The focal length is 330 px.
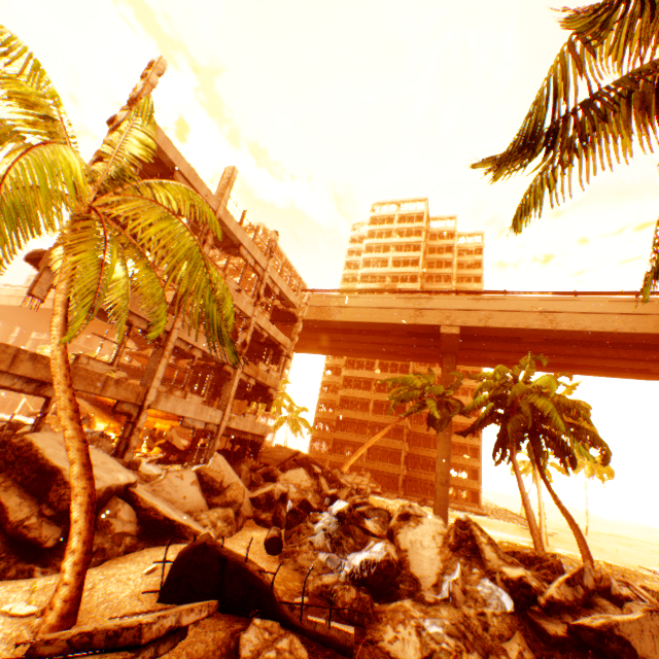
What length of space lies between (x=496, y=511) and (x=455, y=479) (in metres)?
6.63

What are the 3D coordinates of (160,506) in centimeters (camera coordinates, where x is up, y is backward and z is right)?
(-483, -901, -463)

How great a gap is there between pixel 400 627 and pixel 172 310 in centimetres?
1264

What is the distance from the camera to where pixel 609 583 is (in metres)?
8.58

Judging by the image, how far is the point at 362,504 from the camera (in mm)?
14656

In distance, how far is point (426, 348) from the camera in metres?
36.2

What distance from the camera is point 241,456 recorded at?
2077 centimetres

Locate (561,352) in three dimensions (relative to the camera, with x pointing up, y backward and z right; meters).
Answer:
(-2.17, -30.86, 21.75)

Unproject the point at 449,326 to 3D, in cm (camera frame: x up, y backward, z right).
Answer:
(23, -2984, 1086)

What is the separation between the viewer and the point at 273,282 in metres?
21.3

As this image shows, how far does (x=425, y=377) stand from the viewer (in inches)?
950

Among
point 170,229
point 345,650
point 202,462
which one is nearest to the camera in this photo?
point 170,229

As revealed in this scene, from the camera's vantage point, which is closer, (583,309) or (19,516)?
(19,516)

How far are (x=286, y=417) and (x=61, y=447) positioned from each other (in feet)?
109

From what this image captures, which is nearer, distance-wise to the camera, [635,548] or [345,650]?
[345,650]

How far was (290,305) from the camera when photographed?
951 inches

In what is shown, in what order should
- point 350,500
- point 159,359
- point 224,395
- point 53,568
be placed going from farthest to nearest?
point 224,395
point 350,500
point 159,359
point 53,568

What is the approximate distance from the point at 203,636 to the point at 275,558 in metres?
4.82

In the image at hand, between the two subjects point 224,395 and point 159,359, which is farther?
point 224,395

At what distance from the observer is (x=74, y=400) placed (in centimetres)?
570

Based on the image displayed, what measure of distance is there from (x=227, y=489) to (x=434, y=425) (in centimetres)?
1598

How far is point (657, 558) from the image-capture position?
33.8 metres

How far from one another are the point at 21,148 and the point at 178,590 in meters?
7.85
